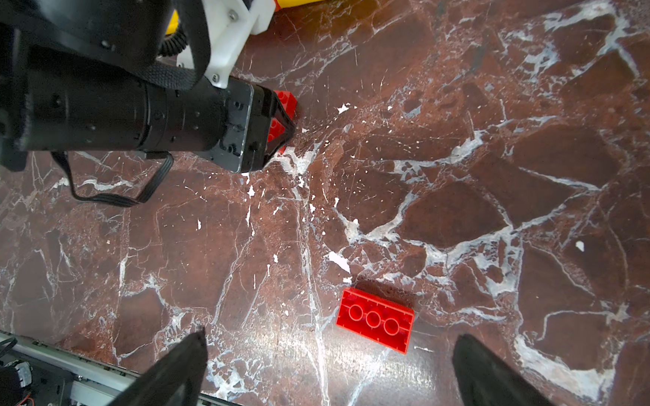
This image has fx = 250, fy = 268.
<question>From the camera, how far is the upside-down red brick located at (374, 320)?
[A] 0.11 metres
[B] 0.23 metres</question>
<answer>[B] 0.23 metres</answer>
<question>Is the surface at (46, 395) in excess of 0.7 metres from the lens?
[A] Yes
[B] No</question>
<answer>[B] No</answer>
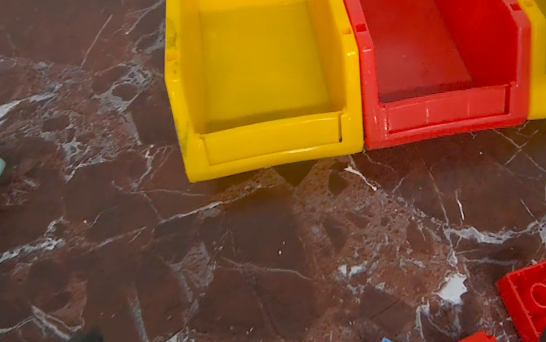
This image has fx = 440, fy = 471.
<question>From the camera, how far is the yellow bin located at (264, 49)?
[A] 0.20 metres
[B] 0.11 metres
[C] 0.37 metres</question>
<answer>[C] 0.37 metres</answer>
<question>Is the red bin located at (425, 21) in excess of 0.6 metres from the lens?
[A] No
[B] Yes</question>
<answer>[A] No</answer>
